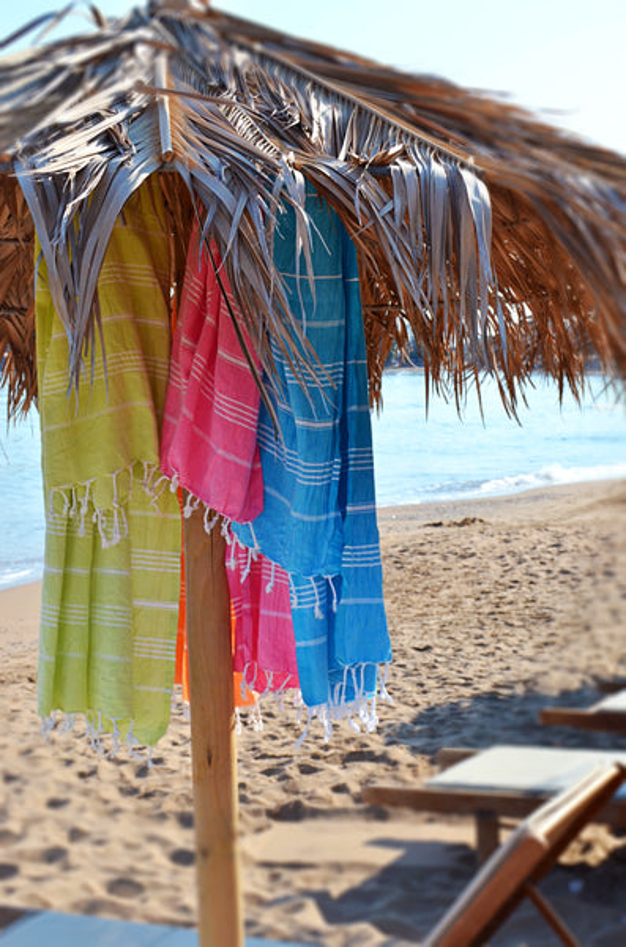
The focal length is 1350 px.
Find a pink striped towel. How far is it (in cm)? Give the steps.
Position in the image: (212, 398)
Endpoints: (196, 228), (224, 515)
Size in the image = √((224 - 196)² + (515 - 228)²) = 288 px
Physical size ≈ 47.9 cm
Distance = focal length · physical size / size in the image = 1350 · 47.9 / 288 = 224.5 cm
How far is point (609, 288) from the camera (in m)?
1.787
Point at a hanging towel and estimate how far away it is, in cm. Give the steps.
Position in the image: (112, 497)
Endpoints: (98, 734), (150, 180)
Size in the image = √((150 - 98)² + (734 - 180)²) = 556 px
Physical size ≈ 97.3 cm
Distance = focal length · physical size / size in the image = 1350 · 97.3 / 556 = 236.2 cm
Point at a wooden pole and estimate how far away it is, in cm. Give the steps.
Position in the image: (213, 737)
Endpoints: (201, 510), (223, 946)
Size in the image = √((223 - 201)² + (946 - 510)²) = 437 px
Physical size ≈ 75.3 cm
Distance = focal length · physical size / size in the image = 1350 · 75.3 / 437 = 232.6 cm
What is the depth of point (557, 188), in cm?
188.7
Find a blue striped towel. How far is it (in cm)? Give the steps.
Position in the image: (327, 479)
Endpoints: (308, 185), (336, 715)
Size in the image = √((336 - 308)² + (715 - 185)²) = 531 px
Physical size ≈ 90.7 cm
Distance = focal length · physical size / size in the image = 1350 · 90.7 / 531 = 230.6 cm
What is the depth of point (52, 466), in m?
2.226
